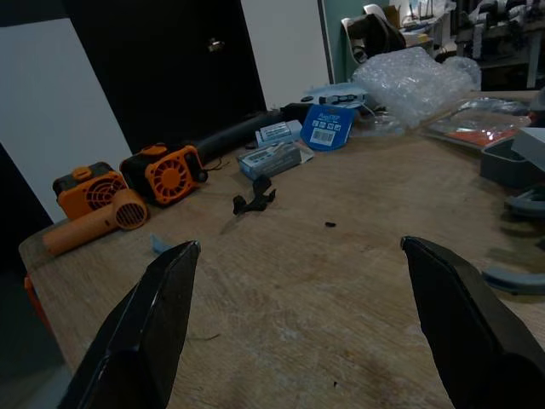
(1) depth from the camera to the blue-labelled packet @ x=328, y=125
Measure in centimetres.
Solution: 53.1
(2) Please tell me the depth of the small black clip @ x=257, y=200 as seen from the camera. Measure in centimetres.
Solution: 41.7
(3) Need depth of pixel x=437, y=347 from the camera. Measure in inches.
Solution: 3.4
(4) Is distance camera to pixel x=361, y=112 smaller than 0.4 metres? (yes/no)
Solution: no
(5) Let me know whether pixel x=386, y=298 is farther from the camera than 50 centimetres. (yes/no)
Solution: no
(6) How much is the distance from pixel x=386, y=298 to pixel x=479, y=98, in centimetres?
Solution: 41.0
